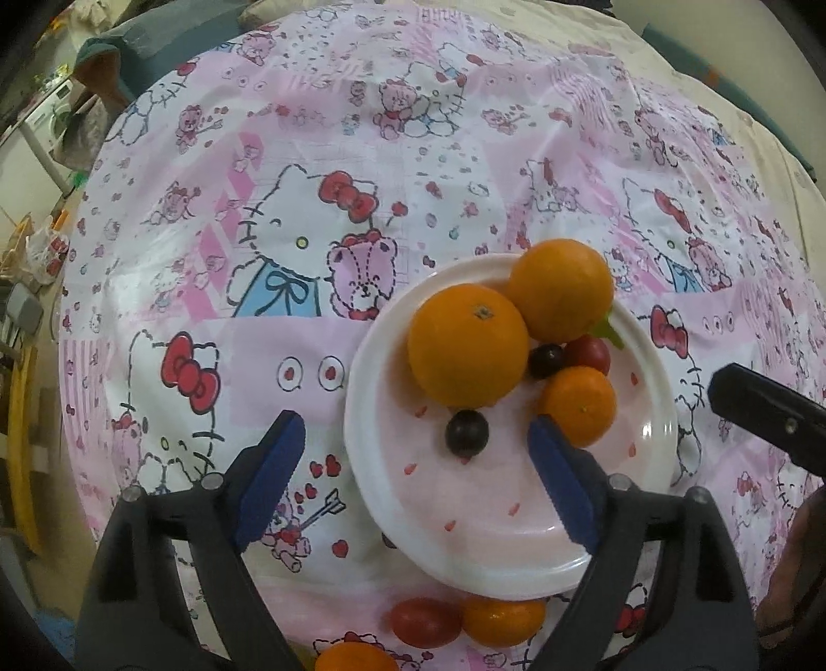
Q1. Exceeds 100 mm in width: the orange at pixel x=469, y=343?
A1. No.

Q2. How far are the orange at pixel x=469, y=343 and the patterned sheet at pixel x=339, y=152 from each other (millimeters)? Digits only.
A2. 198

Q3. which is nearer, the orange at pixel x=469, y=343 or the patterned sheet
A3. orange

